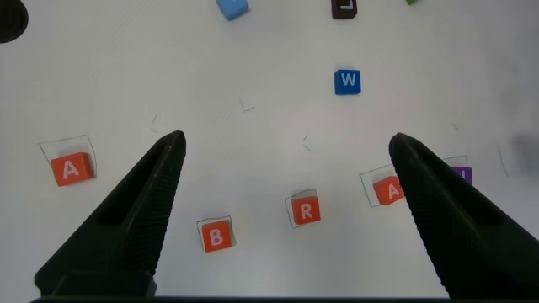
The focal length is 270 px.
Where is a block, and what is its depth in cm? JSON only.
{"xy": [72, 167], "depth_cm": 28.2}
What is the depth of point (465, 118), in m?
0.396
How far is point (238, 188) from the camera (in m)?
0.328
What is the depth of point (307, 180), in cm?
34.5
